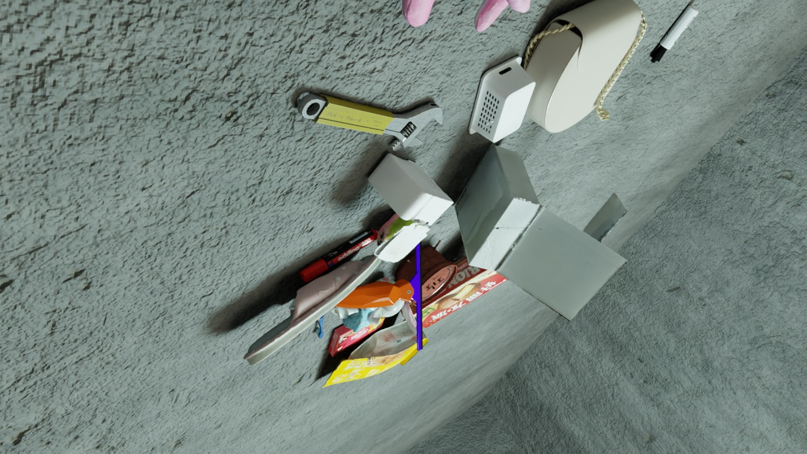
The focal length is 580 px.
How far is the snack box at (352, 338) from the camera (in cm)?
125.1
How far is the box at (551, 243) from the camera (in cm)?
100.0
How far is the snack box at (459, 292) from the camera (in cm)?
130.8
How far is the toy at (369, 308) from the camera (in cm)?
112.6
